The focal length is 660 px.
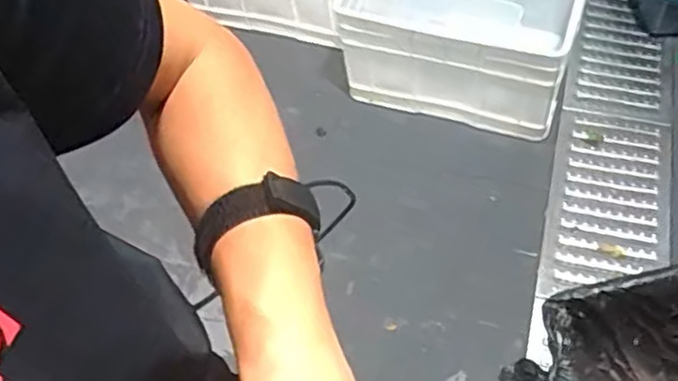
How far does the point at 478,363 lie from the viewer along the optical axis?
1.472m

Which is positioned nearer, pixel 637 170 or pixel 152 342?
pixel 152 342

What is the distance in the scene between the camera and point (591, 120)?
5.845ft

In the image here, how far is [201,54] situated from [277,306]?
0.501 feet

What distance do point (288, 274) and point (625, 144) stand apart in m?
1.593

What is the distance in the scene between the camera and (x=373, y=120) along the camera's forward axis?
186.3 centimetres

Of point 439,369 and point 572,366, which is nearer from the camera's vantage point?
point 572,366

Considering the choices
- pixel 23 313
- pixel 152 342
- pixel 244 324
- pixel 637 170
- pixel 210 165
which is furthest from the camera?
pixel 637 170

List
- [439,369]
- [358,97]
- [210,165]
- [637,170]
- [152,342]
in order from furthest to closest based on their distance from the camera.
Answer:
[358,97]
[637,170]
[439,369]
[210,165]
[152,342]

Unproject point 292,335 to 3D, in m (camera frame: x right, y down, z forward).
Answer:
(-0.021, 0.073, 0.336)

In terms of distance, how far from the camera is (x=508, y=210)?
5.519ft

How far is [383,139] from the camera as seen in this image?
1.839 metres

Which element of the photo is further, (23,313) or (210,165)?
(210,165)

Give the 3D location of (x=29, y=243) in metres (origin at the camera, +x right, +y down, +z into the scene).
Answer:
(-0.115, 0.020, 0.266)

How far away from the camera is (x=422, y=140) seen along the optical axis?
1.820 m

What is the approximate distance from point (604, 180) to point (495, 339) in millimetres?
534

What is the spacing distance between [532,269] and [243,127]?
1.306 m

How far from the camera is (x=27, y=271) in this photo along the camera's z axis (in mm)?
263

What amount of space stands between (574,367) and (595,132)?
1.120 meters

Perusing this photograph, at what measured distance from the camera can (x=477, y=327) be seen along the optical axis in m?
1.501

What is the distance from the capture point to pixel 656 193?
5.225 feet

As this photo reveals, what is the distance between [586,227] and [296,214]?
4.577ft

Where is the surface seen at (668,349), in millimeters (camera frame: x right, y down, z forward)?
(501, 241, 951)
